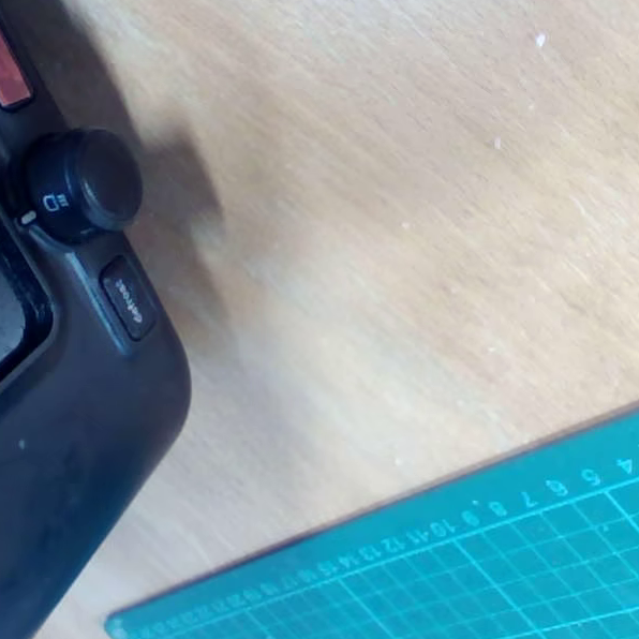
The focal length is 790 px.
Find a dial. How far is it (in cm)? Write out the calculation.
Position in the image: (84, 183)
Edge pixels: (30, 200), (136, 166)
Apparent size = sqrt((136 - 30)^2 + (200 - 166)^2) = 111 px
True size: about 3.6 cm
Depth = focal length * true size / apparent size = 790 * 3.6 / 111 = 25.6 cm
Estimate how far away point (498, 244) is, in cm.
28.0
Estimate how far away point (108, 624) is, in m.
0.52
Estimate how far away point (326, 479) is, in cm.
37.4
